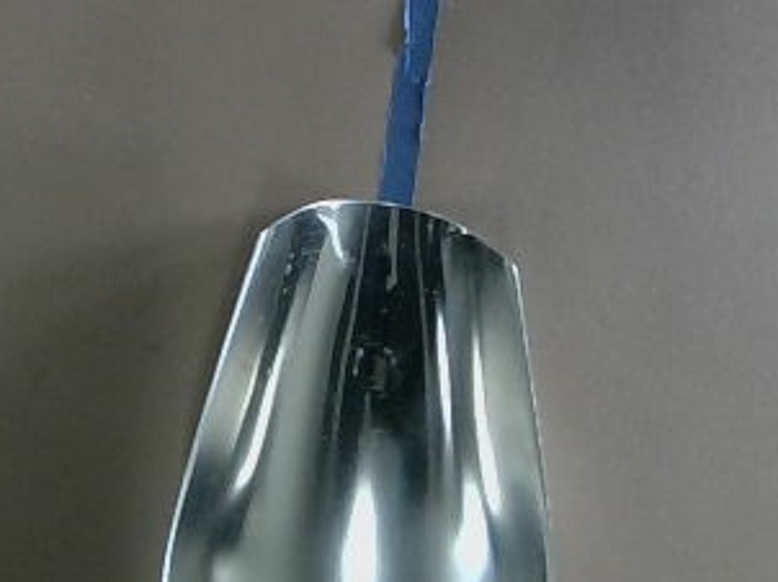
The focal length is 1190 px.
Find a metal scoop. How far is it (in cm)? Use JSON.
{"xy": [356, 565], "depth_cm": 31.1}
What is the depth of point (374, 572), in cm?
31.1
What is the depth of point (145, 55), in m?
0.34
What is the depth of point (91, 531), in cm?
33.5
